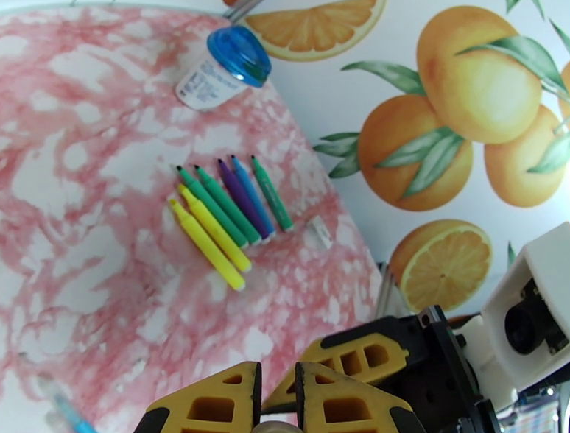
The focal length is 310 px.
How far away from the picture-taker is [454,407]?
101 millimetres

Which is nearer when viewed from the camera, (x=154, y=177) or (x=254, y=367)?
(x=254, y=367)

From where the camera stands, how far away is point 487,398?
10.7 centimetres

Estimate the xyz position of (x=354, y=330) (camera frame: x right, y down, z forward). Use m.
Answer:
(0.030, 0.049, 0.127)

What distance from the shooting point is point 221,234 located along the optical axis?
33.7 centimetres

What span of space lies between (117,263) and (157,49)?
314mm

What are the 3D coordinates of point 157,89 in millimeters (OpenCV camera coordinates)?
(-162, -163, 350)

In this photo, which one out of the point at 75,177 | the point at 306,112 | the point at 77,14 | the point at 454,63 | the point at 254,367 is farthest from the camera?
the point at 306,112

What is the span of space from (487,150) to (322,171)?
1.236ft

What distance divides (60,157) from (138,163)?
0.091 metres

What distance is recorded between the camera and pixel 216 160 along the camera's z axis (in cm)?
39.7

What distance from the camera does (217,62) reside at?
322mm

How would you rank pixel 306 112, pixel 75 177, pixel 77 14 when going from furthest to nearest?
1. pixel 306 112
2. pixel 77 14
3. pixel 75 177

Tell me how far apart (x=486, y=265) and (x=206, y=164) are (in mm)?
692

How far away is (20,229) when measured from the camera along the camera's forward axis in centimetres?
17.3

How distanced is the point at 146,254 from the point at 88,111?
0.163m

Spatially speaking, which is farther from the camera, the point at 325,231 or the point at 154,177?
the point at 325,231

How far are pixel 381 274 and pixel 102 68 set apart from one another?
2.270 ft

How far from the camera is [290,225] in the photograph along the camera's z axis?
0.458 metres

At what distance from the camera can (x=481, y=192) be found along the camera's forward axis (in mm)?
598

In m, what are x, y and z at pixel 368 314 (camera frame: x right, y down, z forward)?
(0.167, 0.194, 0.584)

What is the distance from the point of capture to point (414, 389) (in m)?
0.127

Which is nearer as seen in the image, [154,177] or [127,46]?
[154,177]
